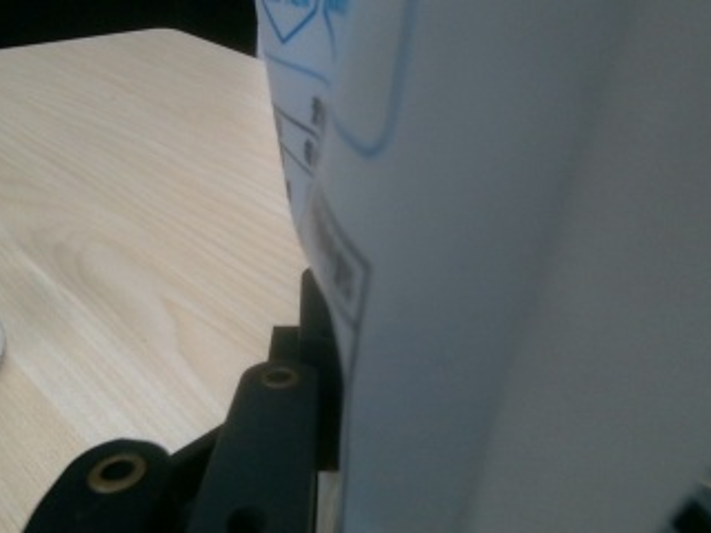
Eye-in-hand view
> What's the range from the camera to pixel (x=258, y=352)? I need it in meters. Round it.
approximately 0.23 meters
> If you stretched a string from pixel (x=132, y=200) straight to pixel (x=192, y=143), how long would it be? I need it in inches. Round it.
approximately 4 inches
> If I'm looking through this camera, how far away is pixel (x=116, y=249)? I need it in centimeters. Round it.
approximately 27 centimeters
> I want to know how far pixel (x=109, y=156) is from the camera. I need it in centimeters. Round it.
approximately 35 centimeters
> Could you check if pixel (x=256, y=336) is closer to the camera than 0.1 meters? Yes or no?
no
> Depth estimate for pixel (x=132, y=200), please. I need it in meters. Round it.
approximately 0.31 meters
